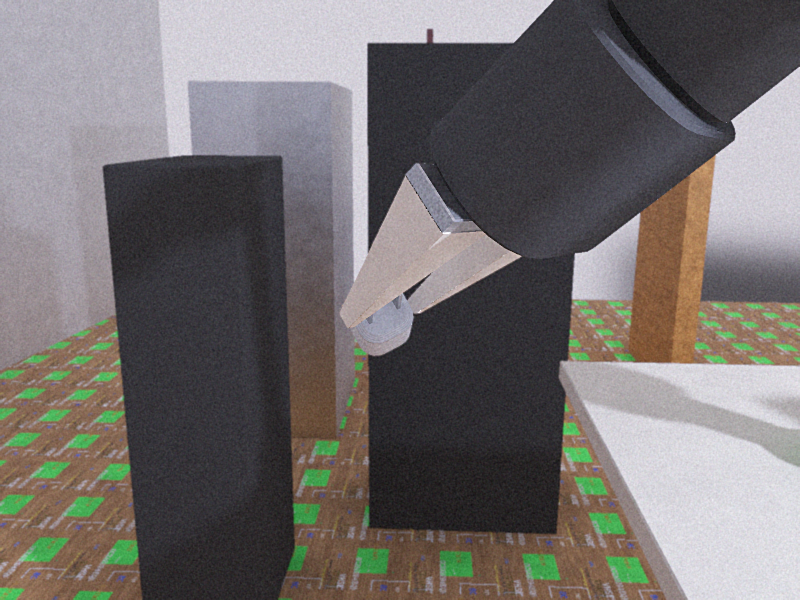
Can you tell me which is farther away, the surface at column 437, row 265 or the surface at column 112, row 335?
surface at column 112, row 335
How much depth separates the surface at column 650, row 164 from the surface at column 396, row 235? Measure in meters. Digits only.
0.03
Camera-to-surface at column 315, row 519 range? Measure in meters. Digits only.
2.16
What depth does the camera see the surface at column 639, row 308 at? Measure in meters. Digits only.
3.62
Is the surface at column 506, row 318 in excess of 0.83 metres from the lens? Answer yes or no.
yes
